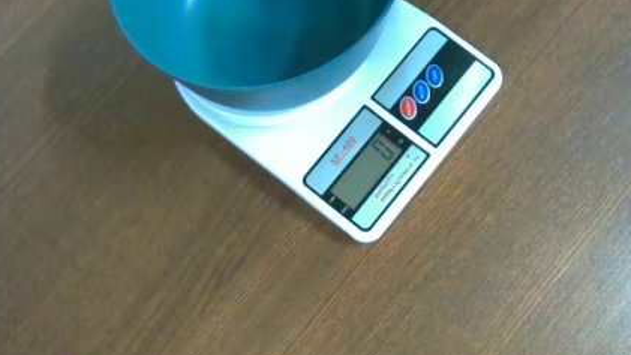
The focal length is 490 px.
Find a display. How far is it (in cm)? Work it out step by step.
Pixel: (381, 153)
Edges: (342, 200), (391, 141)
Size in pixels = √((391 - 342)² + (200 - 141)²) = 77 px
Actual size ≈ 5.1 cm
Distance = focal length · actual size / size in pixels = 490 · 5.1 / 77 = 32.5 cm
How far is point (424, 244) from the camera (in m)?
0.32
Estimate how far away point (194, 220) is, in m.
0.35
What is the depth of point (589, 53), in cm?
33.8
